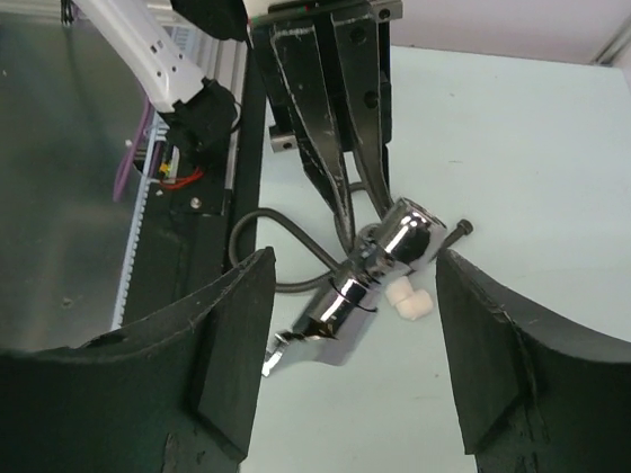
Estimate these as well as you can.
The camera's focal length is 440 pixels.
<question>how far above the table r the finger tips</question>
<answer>The tool tip's height over the table is 45.7 centimeters.</answer>
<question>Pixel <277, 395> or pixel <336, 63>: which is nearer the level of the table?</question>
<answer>The one that's lower is pixel <277, 395>.</answer>
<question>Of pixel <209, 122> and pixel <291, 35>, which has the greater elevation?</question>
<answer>The one that's higher is pixel <291, 35>.</answer>
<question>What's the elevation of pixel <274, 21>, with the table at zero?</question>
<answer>Relative to the table, the height of pixel <274, 21> is 44.0 centimeters.</answer>
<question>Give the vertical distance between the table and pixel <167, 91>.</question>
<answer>Relative to the table, the height of pixel <167, 91> is 17.5 centimeters.</answer>
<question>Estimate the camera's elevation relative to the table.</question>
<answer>The camera is 59.8 centimeters above the table.</answer>
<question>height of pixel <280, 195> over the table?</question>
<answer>Measured up from the table, pixel <280, 195> is at 0.0 centimeters.</answer>
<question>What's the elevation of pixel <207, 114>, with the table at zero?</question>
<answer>Measured up from the table, pixel <207, 114> is at 13.6 centimeters.</answer>
